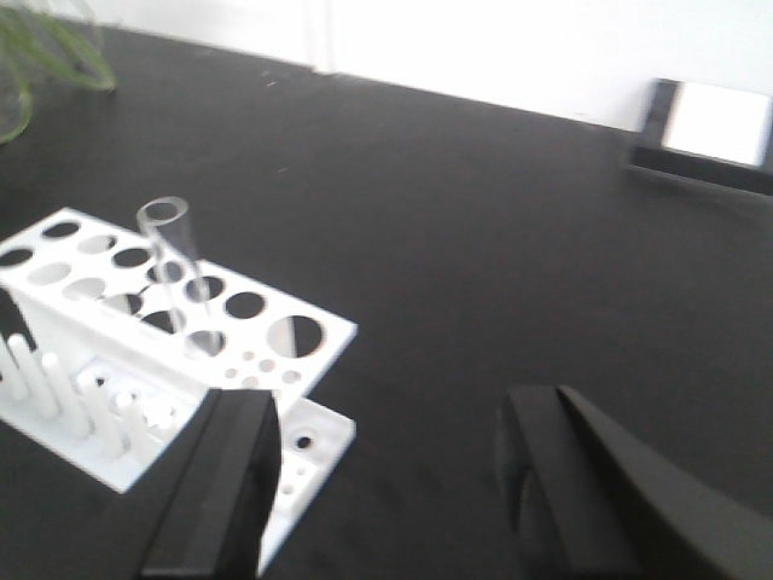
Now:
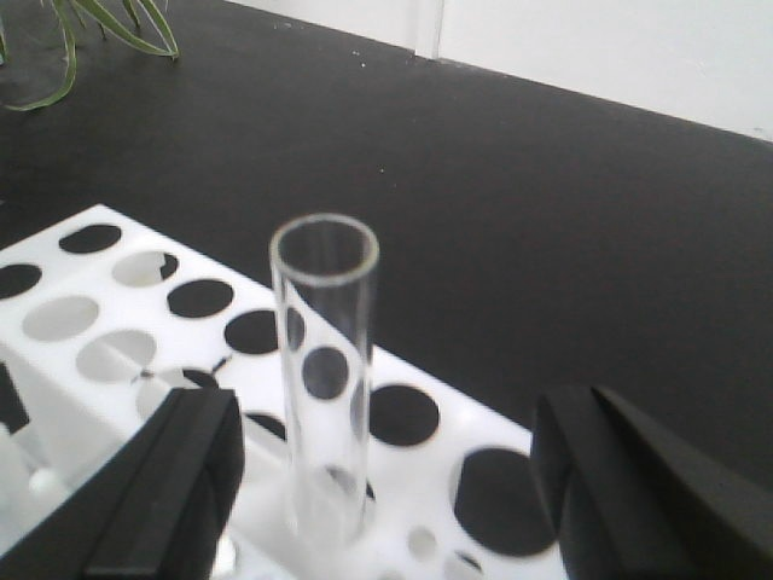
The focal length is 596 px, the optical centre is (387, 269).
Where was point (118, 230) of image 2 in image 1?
[78, 223]
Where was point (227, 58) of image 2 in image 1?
[157, 87]
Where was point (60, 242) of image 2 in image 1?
[43, 233]
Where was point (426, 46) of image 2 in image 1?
[324, 63]
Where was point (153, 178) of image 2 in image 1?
[102, 190]
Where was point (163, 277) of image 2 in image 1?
[109, 247]
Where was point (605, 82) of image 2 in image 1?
[461, 86]
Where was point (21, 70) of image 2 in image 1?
out of view
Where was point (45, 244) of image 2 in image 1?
[33, 234]
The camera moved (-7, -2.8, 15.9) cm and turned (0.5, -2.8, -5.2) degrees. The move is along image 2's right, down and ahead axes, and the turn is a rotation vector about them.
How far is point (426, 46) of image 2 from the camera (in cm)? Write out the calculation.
Same point in image 1: (324, 63)
Lens distortion: small
Corrected for the turn = (324, 63) rotated by (-0.5, 2.8, 5.2) degrees = (372, 66)
Parallax in x = 372 − 426 = -54 px
Pixels from centre = 372 − 387 = -15 px
Depth = (focal length × move right − pixels from centre × move ahead) / parallax = (596 × (-7) − (-15) × 15.9) / (-54) = (-4172 − (-238.5)) / (-54) = -3933.5 / (-54) = 72.8 cm
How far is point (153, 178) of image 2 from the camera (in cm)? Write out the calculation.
Same point in image 1: (102, 190)
Lens distortion: small
Corrected for the turn = (102, 190) rotated by (-0.5, 2.8, 5.2) degrees = (145, 173)
Parallax in x = 145 − 153 = -8 px, too small to triangulate
Depth by eye ≈ 47.3 cm
